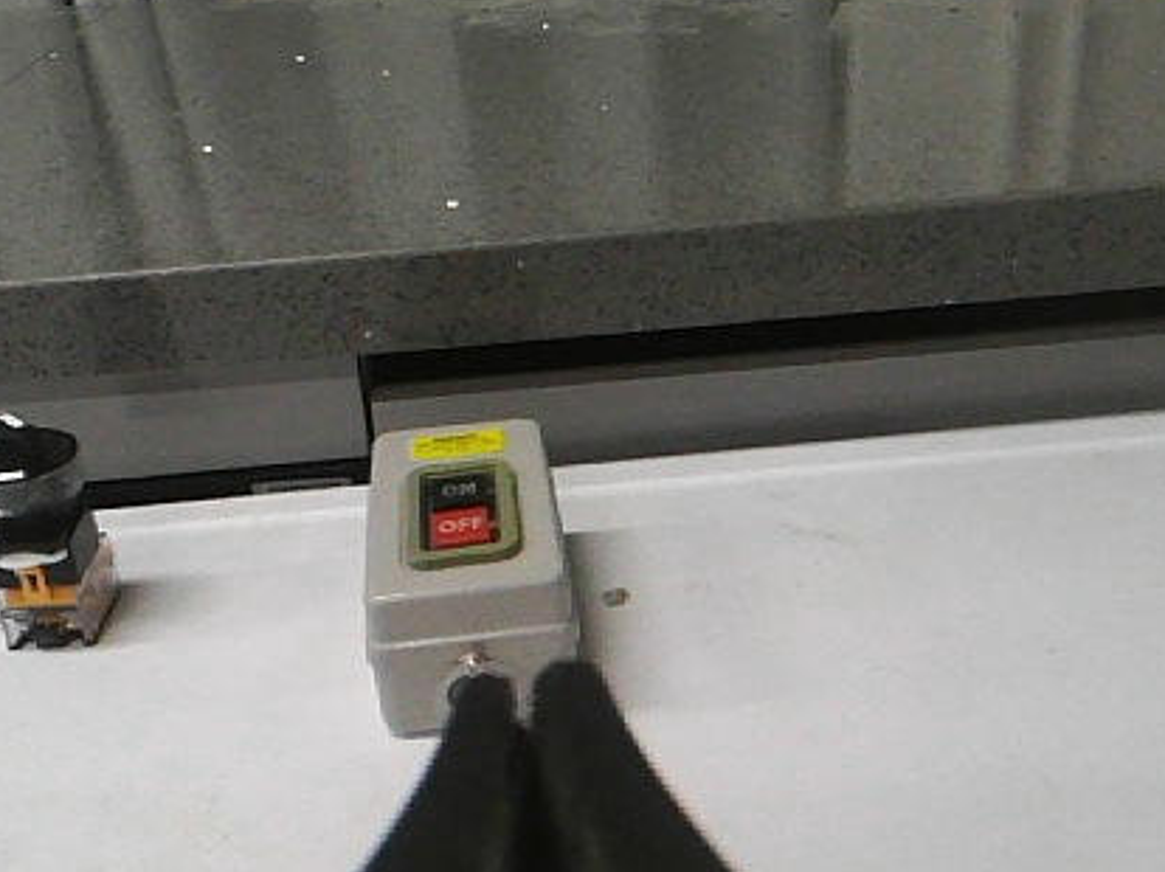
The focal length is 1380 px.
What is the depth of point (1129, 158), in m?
0.526
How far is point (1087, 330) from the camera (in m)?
0.538
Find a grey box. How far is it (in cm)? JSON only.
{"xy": [465, 566], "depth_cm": 39.2}
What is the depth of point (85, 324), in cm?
49.9
